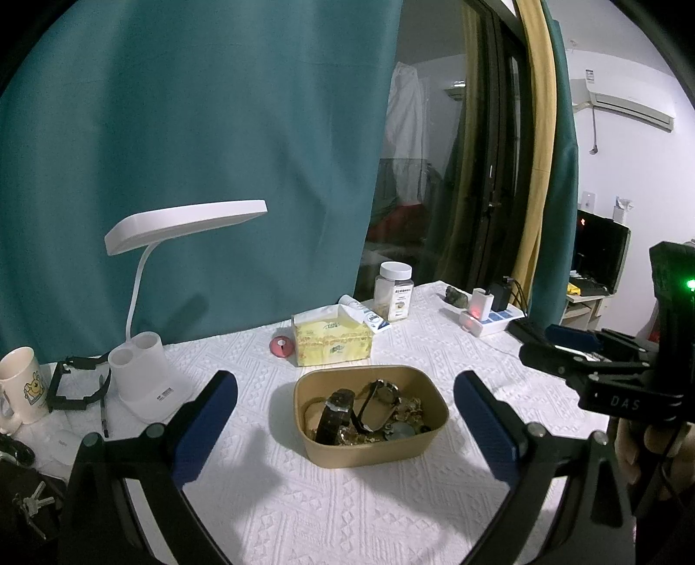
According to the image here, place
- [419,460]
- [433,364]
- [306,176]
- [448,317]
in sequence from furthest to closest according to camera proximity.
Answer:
[448,317], [433,364], [306,176], [419,460]

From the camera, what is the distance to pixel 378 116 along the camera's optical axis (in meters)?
0.378

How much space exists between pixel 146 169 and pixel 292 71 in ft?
0.823

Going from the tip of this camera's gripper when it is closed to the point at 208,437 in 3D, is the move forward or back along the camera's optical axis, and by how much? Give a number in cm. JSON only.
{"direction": "back", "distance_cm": 5.6}

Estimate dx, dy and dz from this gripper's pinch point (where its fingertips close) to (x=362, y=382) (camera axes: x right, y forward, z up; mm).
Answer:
(23, 203, -76)

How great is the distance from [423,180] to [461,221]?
32.9cm

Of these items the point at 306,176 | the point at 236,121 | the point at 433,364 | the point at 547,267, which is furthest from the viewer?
the point at 547,267

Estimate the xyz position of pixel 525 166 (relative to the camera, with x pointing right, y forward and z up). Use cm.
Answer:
(82.0, 89.6, 58.9)

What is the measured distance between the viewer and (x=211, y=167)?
30.5 centimetres

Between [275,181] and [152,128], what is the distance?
0.683 ft

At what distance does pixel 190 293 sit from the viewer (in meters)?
0.387

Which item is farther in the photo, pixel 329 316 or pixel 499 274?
pixel 499 274

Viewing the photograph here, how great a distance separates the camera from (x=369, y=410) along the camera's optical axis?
32.2 cm

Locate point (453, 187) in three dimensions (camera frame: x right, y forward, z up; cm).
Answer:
(61.6, 133.6, 61.7)

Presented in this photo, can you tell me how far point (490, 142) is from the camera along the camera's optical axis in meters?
0.879

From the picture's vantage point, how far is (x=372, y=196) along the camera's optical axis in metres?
0.454

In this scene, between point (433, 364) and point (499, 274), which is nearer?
point (433, 364)

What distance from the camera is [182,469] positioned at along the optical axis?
55 mm

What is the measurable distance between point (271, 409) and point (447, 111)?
1.655 meters

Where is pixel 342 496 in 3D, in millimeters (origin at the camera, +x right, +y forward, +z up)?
(-2, 214, -201)

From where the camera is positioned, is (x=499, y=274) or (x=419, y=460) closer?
(x=419, y=460)

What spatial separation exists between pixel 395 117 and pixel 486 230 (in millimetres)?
815

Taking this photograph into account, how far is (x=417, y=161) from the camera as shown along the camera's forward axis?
1.300 meters

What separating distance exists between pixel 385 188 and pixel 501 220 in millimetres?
644

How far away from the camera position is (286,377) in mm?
380

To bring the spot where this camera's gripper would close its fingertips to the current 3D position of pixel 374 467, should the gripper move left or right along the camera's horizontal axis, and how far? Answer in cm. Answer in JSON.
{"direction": "right", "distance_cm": 3.3}

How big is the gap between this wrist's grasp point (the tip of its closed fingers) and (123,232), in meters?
0.140
